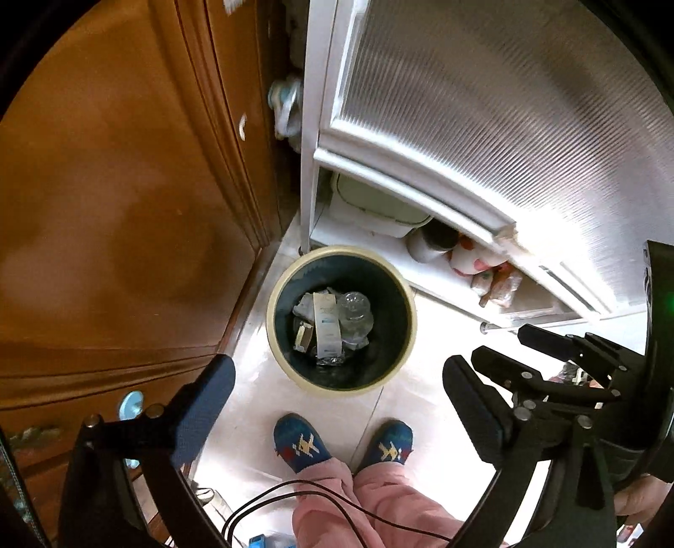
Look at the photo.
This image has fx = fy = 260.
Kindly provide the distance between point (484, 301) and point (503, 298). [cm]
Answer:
~6.1 cm
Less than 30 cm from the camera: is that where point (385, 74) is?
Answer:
yep
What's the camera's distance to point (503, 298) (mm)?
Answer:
~485 mm
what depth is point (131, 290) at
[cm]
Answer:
~15.8 cm
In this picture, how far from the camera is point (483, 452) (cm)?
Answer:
~6.3 cm
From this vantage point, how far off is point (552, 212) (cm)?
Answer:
~20.3 cm
